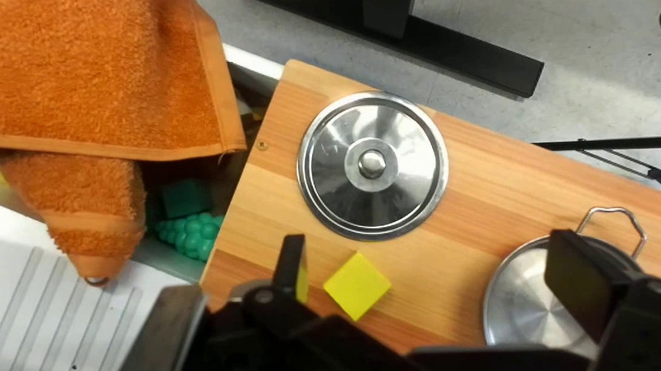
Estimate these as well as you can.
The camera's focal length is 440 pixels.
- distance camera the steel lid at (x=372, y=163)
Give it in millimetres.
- 310 millimetres.
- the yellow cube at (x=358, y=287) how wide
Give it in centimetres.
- 3.4 centimetres.
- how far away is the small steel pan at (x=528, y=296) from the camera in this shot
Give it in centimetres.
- 31.1 centimetres.
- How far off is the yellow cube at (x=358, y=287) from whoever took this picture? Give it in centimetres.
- 29.0 centimetres.
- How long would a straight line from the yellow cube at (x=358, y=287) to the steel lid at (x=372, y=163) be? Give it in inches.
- 3.4 inches.
